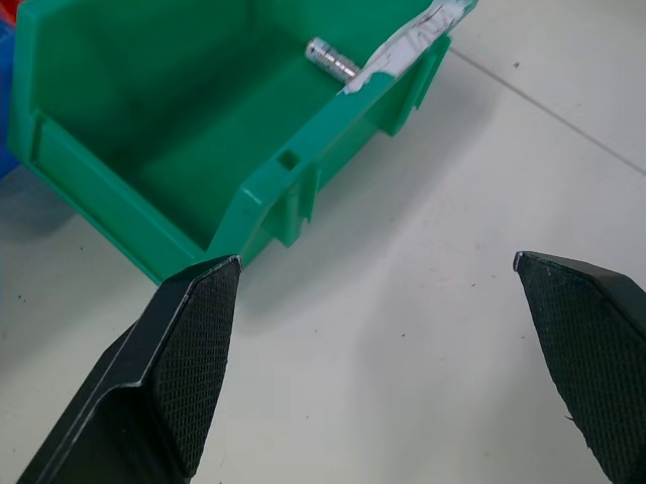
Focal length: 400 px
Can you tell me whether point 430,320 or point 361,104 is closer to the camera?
Point 361,104
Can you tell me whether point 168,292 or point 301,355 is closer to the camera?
Point 168,292
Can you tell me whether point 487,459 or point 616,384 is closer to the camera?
Point 616,384
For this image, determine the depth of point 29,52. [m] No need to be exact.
0.16 meters
